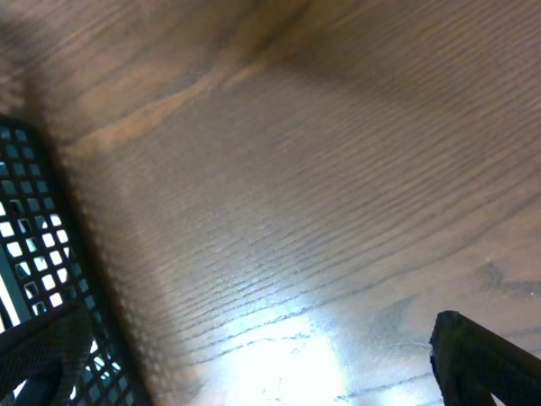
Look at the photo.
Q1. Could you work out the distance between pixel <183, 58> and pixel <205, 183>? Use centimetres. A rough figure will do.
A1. 9 cm

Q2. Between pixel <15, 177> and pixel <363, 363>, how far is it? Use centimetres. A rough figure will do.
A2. 26 cm

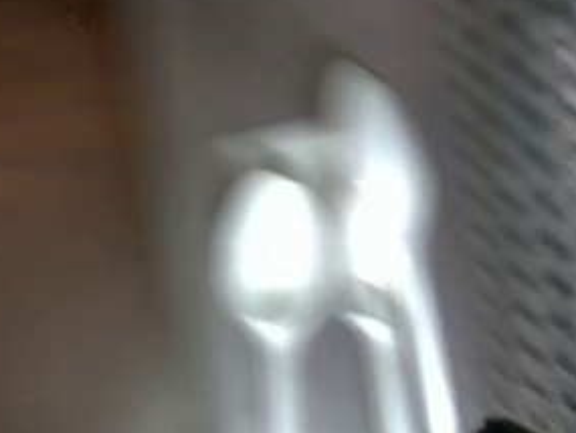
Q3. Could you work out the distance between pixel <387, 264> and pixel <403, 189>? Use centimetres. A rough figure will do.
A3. 3 cm

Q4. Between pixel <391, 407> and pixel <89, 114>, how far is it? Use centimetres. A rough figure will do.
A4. 17 cm

